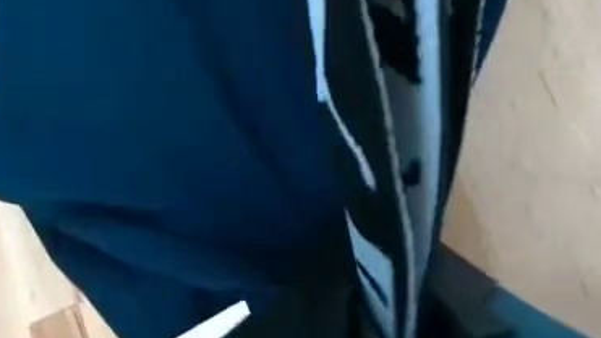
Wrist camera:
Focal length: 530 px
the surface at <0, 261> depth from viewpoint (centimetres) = 19.3
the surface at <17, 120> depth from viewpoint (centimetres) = 15.6
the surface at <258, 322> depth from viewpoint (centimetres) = 6.6
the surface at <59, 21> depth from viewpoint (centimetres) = 14.4
